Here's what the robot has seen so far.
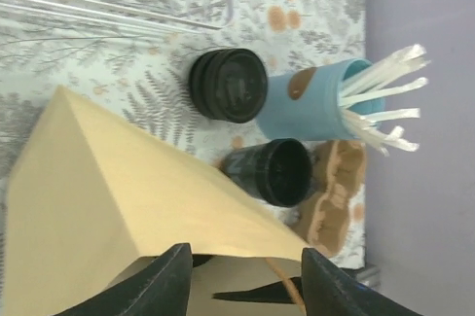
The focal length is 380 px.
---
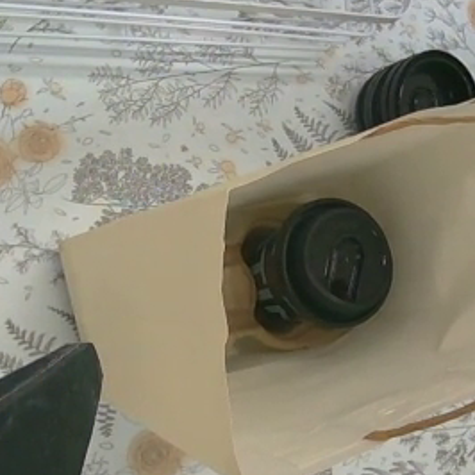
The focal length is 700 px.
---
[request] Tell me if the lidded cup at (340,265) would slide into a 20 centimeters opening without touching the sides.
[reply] yes
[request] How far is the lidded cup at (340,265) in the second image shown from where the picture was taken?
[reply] About 46.3 centimeters from the camera.
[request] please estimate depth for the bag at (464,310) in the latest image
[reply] Roughly 42.0 centimeters.
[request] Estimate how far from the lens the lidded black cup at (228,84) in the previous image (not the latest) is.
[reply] Looks like 47.5 centimeters.
